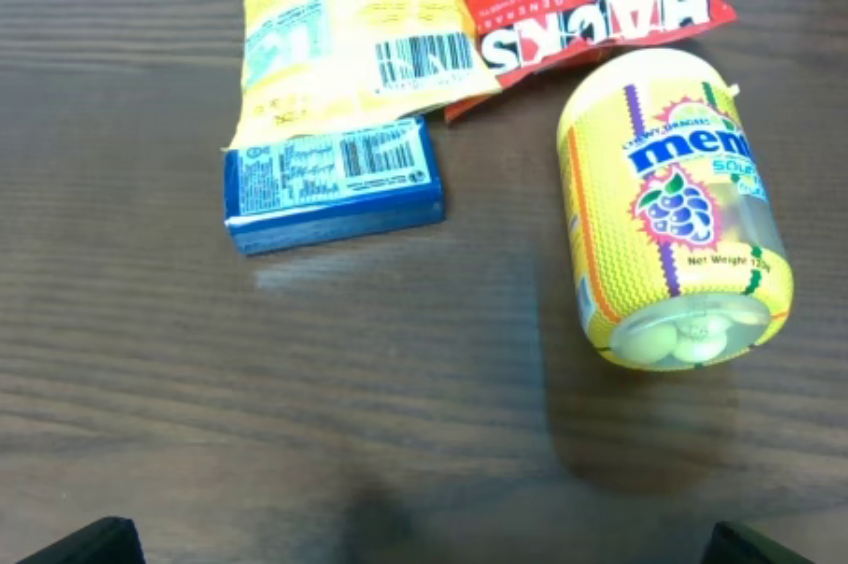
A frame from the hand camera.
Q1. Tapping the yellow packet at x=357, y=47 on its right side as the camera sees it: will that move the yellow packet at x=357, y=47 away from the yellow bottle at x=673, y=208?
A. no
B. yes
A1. B. yes

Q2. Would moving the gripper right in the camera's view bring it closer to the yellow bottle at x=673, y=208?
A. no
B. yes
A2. B. yes

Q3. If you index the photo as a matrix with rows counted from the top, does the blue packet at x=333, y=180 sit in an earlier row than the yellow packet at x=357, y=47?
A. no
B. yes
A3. A. no

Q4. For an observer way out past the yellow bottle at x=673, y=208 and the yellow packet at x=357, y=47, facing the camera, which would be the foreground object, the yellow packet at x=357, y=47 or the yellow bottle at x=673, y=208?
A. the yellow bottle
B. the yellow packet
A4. B. the yellow packet

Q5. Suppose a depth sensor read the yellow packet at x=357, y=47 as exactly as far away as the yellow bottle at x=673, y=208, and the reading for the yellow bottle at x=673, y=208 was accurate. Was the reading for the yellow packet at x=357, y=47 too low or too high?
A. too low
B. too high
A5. A. too low

